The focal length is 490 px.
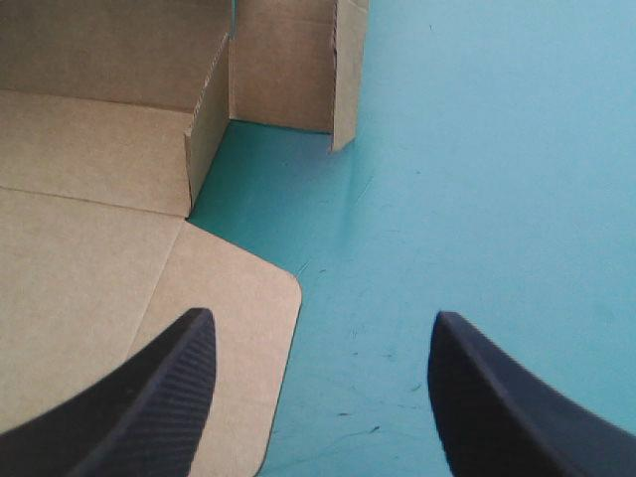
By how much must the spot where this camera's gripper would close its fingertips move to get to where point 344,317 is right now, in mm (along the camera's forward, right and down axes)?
(185, 16, 32)

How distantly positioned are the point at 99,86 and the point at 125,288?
0.180 m

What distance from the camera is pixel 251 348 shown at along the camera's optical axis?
0.298 meters

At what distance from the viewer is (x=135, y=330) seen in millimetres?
308

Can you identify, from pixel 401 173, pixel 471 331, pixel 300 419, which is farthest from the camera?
pixel 401 173

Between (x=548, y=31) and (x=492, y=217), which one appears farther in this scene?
(x=548, y=31)

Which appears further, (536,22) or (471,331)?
(536,22)

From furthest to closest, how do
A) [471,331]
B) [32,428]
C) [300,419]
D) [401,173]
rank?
[401,173] > [300,419] > [471,331] > [32,428]

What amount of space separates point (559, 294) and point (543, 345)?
3.7 centimetres

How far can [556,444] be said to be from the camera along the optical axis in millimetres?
68

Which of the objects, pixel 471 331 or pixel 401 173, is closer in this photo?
pixel 471 331

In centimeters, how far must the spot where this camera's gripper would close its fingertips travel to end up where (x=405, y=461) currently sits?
17.8

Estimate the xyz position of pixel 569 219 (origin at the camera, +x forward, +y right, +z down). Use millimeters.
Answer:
(339, 173, 2)

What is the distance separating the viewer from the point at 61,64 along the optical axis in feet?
1.286

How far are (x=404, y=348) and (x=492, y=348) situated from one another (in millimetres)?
204

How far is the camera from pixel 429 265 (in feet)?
1.065

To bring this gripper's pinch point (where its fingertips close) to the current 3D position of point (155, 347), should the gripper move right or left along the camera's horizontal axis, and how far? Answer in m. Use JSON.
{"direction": "left", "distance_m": 0.033}

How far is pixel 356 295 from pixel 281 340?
2.17 inches

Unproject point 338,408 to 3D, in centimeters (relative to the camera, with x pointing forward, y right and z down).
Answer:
(27.9, 1.2, 10.9)

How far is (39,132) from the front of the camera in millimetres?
397

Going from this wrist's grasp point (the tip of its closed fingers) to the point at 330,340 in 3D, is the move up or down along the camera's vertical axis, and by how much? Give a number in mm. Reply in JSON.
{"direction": "down", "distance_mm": 44}

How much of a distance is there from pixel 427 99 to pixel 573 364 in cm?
22.5

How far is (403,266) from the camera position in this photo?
325 mm

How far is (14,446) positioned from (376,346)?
0.250 metres

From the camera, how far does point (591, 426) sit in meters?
0.073

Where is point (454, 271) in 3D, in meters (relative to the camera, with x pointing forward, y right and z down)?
(0.322, 0.090, 0.037)

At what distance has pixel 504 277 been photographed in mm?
318
